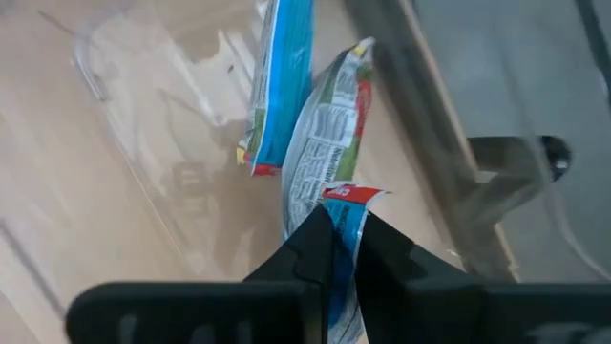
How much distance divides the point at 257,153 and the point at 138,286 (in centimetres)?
11.8

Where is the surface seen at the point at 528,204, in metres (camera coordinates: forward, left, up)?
(0.207, -0.153, -0.022)

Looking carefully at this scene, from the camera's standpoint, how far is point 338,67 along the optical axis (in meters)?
0.14

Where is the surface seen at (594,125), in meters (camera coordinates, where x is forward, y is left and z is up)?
(0.221, -0.211, 0.033)

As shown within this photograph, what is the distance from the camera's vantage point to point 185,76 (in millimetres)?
165

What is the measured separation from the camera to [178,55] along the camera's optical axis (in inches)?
6.45

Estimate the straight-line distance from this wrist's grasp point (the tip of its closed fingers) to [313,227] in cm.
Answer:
2.7

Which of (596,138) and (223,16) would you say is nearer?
(223,16)

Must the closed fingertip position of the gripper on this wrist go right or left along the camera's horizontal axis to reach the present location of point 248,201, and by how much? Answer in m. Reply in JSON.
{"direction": "left", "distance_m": 0.042}

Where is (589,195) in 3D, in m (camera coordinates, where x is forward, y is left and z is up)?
(0.223, -0.209, -0.018)

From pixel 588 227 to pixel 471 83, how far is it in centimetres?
14.7

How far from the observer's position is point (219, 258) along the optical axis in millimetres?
177

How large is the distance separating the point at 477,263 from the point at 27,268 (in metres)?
0.26

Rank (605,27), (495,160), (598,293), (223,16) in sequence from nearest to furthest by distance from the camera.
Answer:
1. (598,293)
2. (223,16)
3. (495,160)
4. (605,27)

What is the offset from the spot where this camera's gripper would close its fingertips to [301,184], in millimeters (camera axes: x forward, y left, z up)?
(37, 12, 12)

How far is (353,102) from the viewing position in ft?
0.47

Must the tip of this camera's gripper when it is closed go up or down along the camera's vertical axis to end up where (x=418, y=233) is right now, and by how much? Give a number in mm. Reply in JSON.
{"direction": "down", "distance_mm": 22}

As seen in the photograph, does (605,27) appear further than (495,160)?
Yes

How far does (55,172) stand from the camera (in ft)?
0.52

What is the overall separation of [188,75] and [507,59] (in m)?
0.20

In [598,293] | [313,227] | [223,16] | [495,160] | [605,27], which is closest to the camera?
[598,293]

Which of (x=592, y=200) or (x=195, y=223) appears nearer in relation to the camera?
(x=195, y=223)

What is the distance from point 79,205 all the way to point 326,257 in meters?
0.15

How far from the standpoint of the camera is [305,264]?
0.06m

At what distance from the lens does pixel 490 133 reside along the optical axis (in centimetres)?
20.0

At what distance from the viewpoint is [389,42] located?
175 millimetres

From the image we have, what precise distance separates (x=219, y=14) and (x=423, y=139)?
0.14m
